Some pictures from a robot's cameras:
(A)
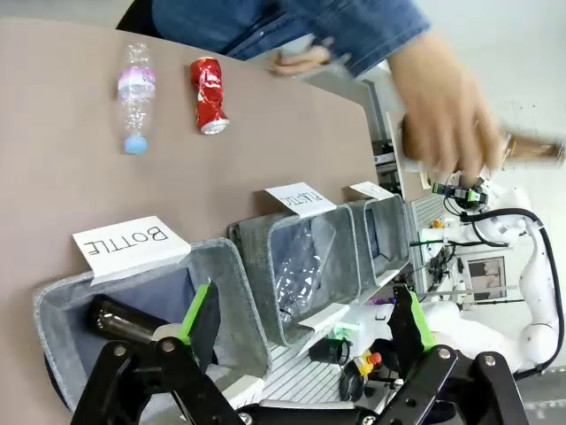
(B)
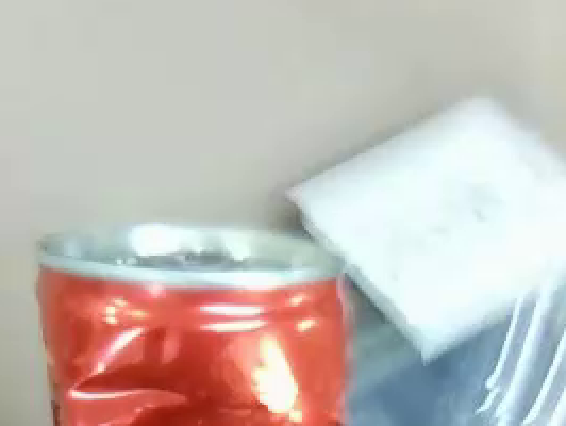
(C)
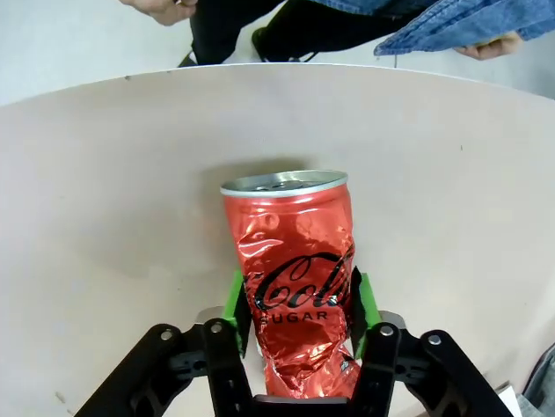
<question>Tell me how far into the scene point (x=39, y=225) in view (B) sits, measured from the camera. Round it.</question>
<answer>29 cm</answer>
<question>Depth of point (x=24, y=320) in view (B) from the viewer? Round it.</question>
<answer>28 cm</answer>
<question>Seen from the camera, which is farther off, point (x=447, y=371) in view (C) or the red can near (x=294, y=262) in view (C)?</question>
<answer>The red can near (x=294, y=262) in view (C)</answer>
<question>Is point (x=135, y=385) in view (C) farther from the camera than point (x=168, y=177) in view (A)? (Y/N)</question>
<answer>N</answer>
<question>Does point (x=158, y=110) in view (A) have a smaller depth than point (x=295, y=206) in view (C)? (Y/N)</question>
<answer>N</answer>
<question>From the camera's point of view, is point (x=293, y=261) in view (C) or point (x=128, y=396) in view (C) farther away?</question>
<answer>Point (x=293, y=261) in view (C)</answer>
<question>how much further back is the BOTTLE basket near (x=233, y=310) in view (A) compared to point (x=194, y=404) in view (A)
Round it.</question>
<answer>38 cm</answer>
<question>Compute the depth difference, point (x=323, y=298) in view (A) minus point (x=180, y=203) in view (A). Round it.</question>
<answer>25 cm</answer>
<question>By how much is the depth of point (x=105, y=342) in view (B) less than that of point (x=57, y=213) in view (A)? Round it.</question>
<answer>18 cm</answer>
